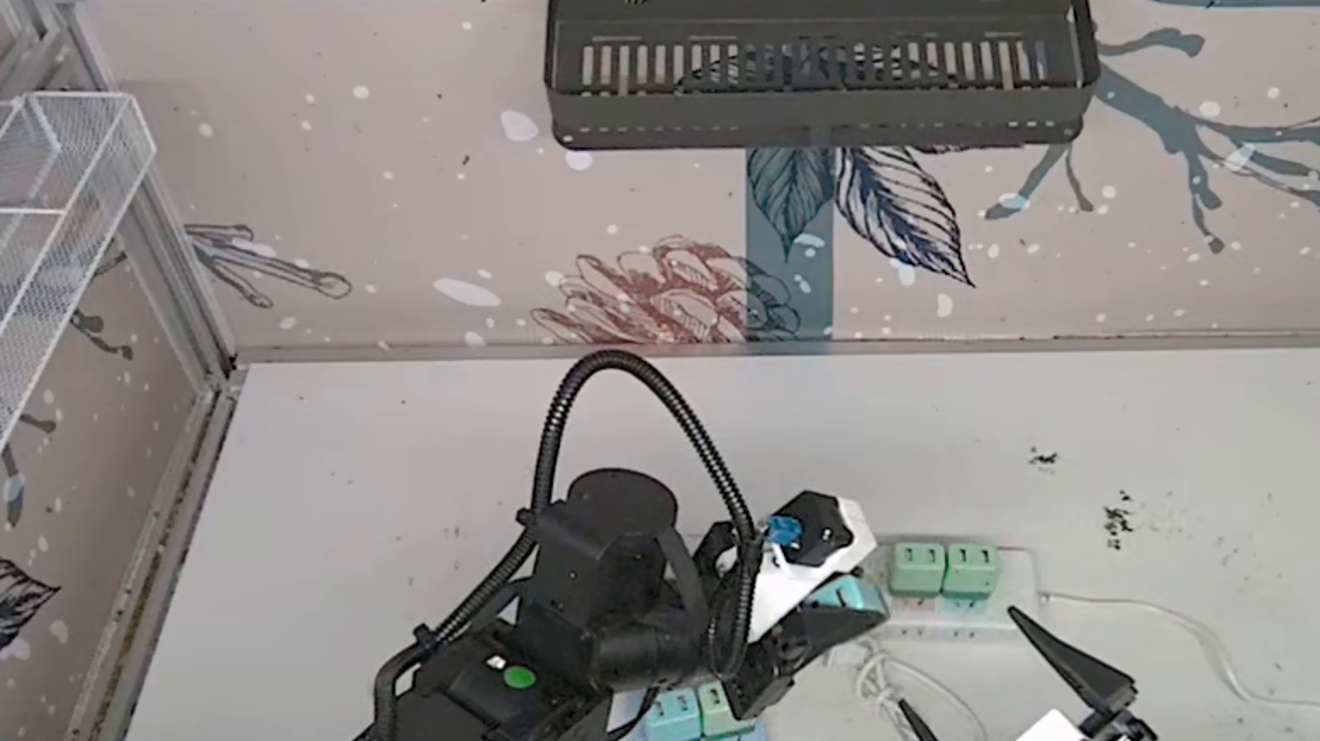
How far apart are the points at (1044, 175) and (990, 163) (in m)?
0.054
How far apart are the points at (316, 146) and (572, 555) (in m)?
0.663
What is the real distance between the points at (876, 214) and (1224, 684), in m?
0.521
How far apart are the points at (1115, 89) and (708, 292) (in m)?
0.423
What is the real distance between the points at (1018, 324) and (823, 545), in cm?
68.8
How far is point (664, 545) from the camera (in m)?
0.623
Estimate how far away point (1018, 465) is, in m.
1.140
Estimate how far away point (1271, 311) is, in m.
1.242
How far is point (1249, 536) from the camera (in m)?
1.088
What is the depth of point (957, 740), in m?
0.962
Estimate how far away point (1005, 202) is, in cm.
116.3
